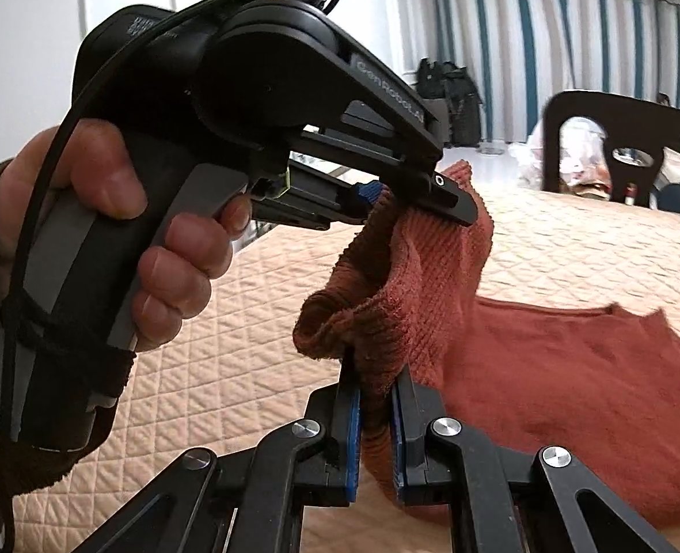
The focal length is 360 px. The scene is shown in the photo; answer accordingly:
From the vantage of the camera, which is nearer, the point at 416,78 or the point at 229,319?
the point at 229,319

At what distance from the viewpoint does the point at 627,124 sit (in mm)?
425

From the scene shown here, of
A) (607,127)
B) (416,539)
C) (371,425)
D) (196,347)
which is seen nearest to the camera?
(371,425)

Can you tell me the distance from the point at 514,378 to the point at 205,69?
0.223 meters

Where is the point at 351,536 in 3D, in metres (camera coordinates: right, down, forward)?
(0.003, 0.130, 0.142)

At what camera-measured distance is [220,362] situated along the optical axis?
27.1cm

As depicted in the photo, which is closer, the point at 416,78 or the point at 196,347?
the point at 196,347

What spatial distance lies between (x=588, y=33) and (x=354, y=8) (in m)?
2.539

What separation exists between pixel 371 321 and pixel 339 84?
65 millimetres

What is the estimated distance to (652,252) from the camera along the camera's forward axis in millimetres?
295

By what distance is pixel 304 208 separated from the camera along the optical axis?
0.532 ft

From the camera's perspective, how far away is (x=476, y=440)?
70 millimetres

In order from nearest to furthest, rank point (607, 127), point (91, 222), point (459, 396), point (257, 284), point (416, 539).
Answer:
point (91, 222)
point (416, 539)
point (459, 396)
point (257, 284)
point (607, 127)

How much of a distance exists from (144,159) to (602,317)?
1.001 ft

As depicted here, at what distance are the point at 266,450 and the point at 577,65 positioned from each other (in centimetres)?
427.7

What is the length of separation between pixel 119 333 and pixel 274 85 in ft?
0.258

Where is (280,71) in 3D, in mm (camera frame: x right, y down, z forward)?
(-15, -49, 75)

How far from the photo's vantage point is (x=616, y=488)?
0.384 feet

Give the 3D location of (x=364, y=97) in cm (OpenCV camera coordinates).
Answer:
(0.6, -4.7, 8.5)

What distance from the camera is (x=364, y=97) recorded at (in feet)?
0.280

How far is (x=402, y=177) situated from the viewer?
0.124 metres

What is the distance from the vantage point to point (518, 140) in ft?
11.368

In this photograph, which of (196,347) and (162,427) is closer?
(162,427)
